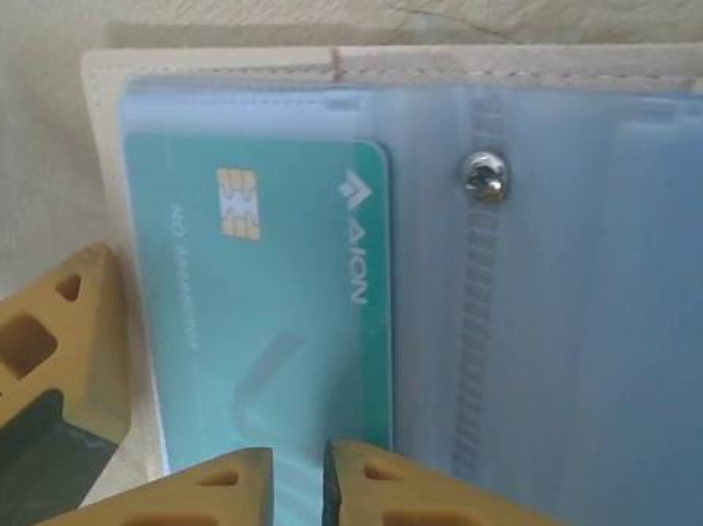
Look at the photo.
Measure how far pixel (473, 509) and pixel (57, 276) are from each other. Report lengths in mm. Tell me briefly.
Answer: roughly 88 millimeters
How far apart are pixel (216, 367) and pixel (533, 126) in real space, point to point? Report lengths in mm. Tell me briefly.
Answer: roughly 70 millimeters
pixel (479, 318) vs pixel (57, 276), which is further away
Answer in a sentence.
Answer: My answer is pixel (57, 276).
